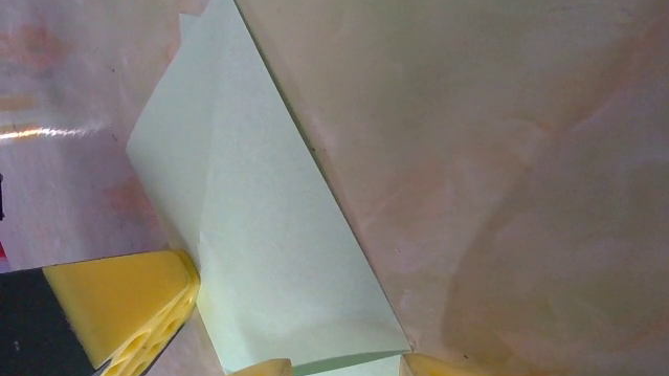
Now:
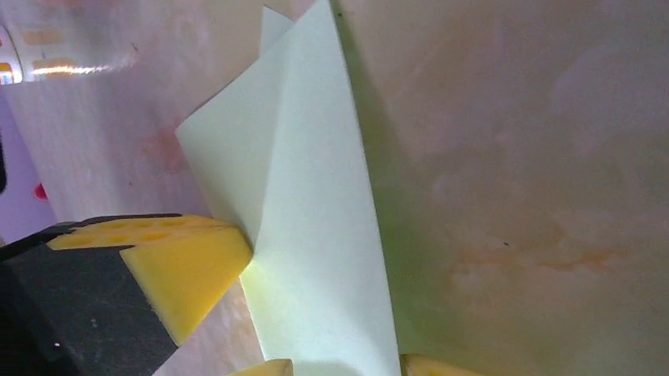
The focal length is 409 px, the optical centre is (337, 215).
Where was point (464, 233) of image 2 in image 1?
[429, 342]
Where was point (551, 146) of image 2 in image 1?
[497, 281]
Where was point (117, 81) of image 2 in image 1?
[94, 163]
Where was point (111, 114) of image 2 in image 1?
[85, 191]
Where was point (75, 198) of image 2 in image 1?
[40, 262]
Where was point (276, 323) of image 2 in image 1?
out of view
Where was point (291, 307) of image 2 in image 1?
out of view
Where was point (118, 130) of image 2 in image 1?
[93, 207]
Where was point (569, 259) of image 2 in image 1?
[518, 374]
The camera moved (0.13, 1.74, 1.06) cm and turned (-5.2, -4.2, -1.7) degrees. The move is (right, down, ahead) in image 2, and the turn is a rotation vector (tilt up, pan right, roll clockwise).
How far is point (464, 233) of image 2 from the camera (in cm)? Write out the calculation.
Match in image 1: (429, 342)
Lens distortion: small
Without the rotation = (429, 342) rotated by (5.2, 4.2, 1.7) degrees = (455, 307)
Disparity in y = 307 - 233 = 74 px
Pixels from centre = 307 - 215 = 92 px
Depth = (focal length * move down - pixels from centre * move ahead) / disparity = (409 * 1.74 - 92 * 1.06) / 74 = (711.66 - 97.52) / 74 = 614.14 / 74 = 8.3 cm
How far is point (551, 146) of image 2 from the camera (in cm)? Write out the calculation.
Match in image 1: (497, 281)
Lens distortion: small
Without the rotation = (497, 281) rotated by (5.2, 4.2, 1.7) degrees = (529, 250)
Disparity in y = 250 - 146 = 104 px
Pixels from centre = 250 - 215 = 35 px
Depth = (focal length * move down - pixels from centre * move ahead) / disparity = (409 * 1.74 - 35 * 1.06) / 104 = (711.66 - 37.1) / 104 = 674.56 / 104 = 6.5 cm
